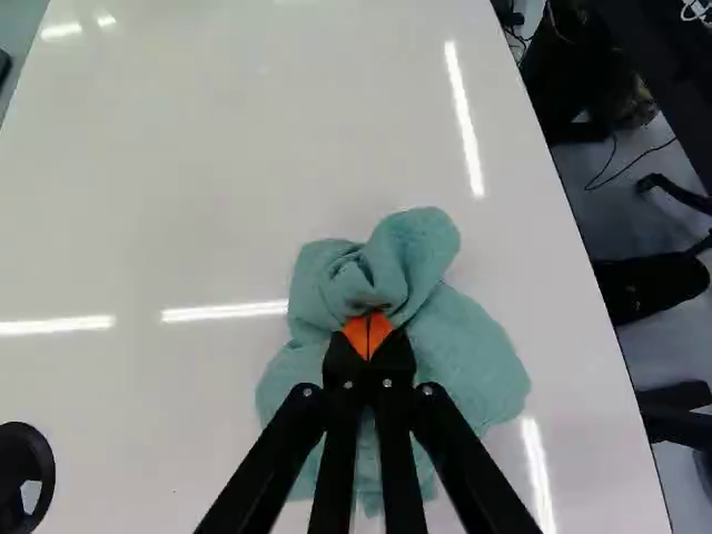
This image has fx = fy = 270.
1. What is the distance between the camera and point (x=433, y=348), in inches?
Roughly 6.8 in from the viewpoint.
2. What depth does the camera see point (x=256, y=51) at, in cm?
About 29.5 cm from the camera.
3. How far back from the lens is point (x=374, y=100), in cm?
27.9 cm or so.
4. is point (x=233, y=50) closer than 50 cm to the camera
yep
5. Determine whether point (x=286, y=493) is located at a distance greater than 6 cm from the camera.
yep
